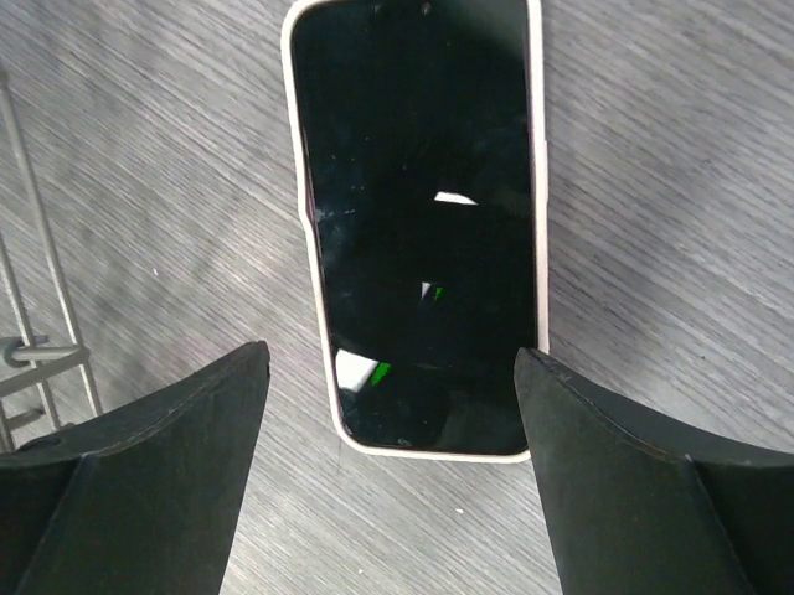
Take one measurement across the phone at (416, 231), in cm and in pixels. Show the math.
Actual span: about 7.6 cm
Edge pixels: (305, 235), (546, 227)
Span in pixels = sqrt((546 - 305)^2 + (235 - 227)^2) = 241 px
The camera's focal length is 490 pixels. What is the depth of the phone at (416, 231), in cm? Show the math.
Distance from the camera = focal length * actual span / span in pixels = 490 * 7.6 / 241 = 15.5 cm
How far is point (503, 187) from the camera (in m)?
0.142
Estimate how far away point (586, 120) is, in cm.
13.9
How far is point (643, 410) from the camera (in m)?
0.092
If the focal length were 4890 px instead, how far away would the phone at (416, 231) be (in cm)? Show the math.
Distance from the camera = focal length * actual span / span in pixels = 4890 * 7.6 / 241 = 154.2 cm
